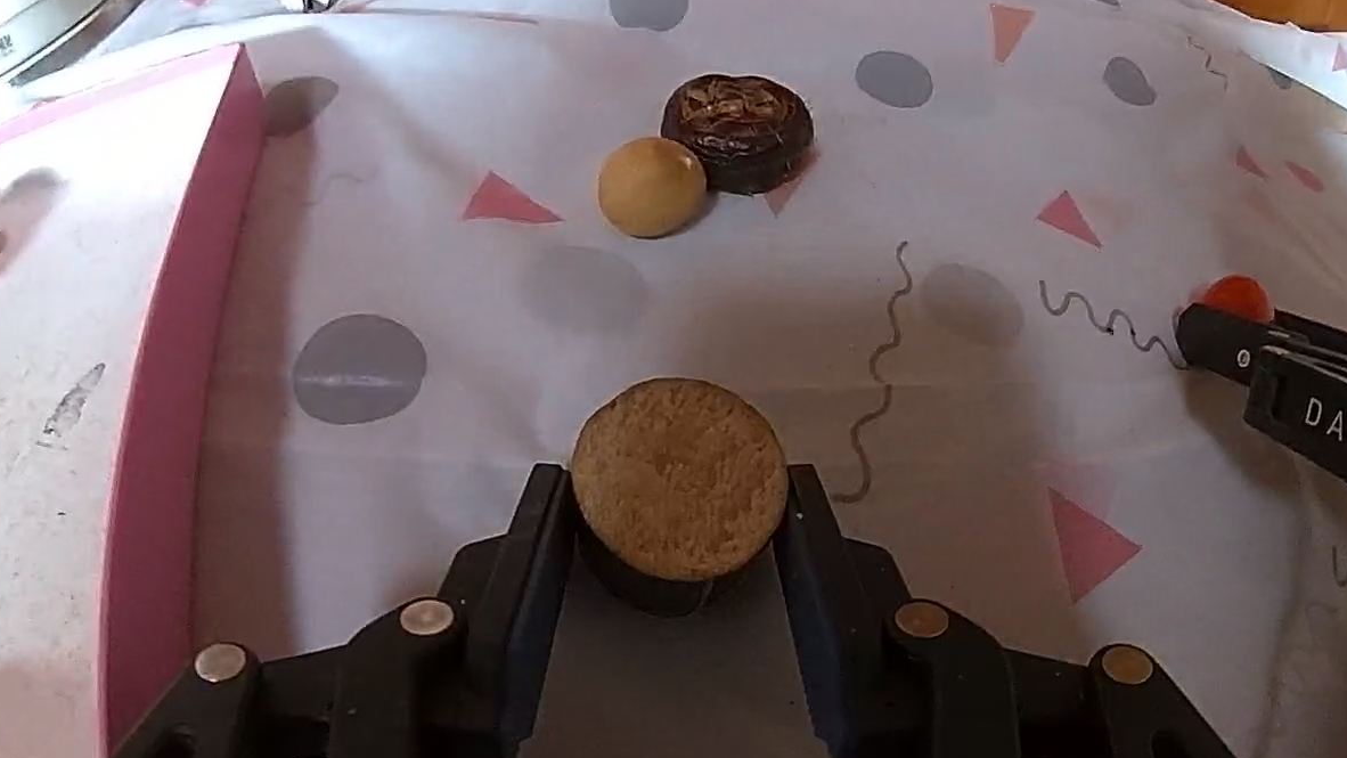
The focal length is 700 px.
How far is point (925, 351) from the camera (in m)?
0.163
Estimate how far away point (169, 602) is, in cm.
8.7
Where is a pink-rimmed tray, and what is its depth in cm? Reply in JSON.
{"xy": [103, 243], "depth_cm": 15.5}
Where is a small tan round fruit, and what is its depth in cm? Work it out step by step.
Pixel: (653, 187)
Edges: (597, 187), (705, 187)
Span in pixels = 705 - 597 = 108 px
Physical span: about 2.7 cm
Distance = focal length * physical span / span in pixels = 700 * 2.7 / 108 = 17.5 cm
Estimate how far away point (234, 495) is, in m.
0.114
